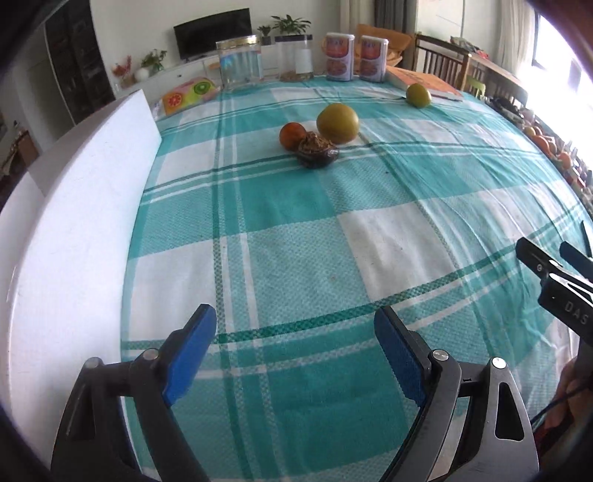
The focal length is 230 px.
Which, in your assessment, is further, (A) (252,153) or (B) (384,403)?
(A) (252,153)

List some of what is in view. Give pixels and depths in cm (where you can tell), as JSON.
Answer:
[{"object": "fruit-print packet", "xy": [189, 92], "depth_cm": 35.1}, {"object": "white box wall", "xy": [74, 208]}, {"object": "small orange fruit", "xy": [291, 135], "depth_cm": 22.3}, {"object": "yellow-green fruit", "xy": [337, 122], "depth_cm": 22.0}, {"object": "dark brown shrivelled fruit", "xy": [317, 152], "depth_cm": 20.5}]

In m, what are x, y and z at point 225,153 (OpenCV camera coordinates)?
(-0.082, -0.110, 0.249)

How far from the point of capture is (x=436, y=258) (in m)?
0.154

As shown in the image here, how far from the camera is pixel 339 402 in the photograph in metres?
0.107

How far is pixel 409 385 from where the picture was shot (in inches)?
2.62

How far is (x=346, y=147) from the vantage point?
0.244m

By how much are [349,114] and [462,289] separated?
8.13 inches

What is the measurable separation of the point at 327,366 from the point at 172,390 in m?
0.090

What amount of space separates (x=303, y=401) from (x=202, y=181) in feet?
0.716

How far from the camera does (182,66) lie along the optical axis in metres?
1.737

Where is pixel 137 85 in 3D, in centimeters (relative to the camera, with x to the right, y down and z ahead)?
(-182.1, -186.3, 170.4)

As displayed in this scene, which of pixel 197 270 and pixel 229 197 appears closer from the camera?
pixel 197 270

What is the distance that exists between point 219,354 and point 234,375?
0.055ft

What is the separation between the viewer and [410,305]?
5.36 inches

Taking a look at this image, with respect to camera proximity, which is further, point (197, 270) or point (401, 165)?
point (401, 165)

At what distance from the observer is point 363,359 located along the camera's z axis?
0.121 m

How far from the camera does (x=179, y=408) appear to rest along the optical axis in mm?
104
